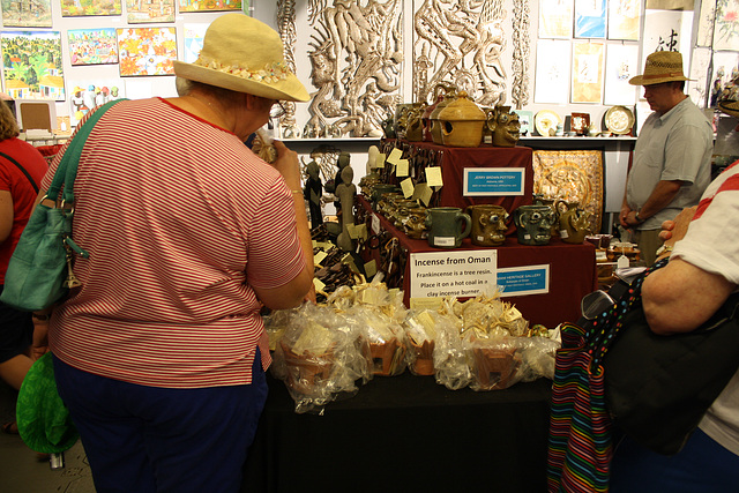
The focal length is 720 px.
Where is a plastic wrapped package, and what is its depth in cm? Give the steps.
Pixel: (320, 358)
Edge pixels: (319, 412), (321, 306)
Apparent size = √((321 − 319)² + (412 − 306)²) = 106 px
Physical size ≈ 28.6 cm
Depth = focal length × physical size ÷ apparent size = 720 × 28.6 ÷ 106 = 194.3 cm
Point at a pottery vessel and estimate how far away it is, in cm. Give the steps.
Pixel: (462, 122)
Edge pixels: (461, 91), (463, 147)
Apparent size = √((463 − 461)² + (147 − 91)²) = 56 px
Physical size ≈ 19.8 cm
Depth = focal length × physical size ÷ apparent size = 720 × 19.8 ÷ 56 = 254.6 cm
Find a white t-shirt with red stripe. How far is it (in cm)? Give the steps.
Pixel: (172, 251)
Edge pixels: (163, 385), (181, 110)
Apparent size = √((181 − 163)² + (385 − 110)²) = 276 px
Physical size ≈ 58.0 cm
Depth = focal length × physical size ÷ apparent size = 720 × 58.0 ÷ 276 = 151.3 cm
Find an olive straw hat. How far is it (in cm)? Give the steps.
Pixel: (244, 60)
Edge pixels: (203, 45), (307, 91)
Apparent size = √((307 − 203)² + (91 − 45)²) = 114 px
Physical size ≈ 25.3 cm
Depth = focal length × physical size ÷ apparent size = 720 × 25.3 ÷ 114 = 159.8 cm
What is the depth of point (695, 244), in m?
1.374
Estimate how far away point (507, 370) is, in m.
1.982
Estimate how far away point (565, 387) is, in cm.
169.5
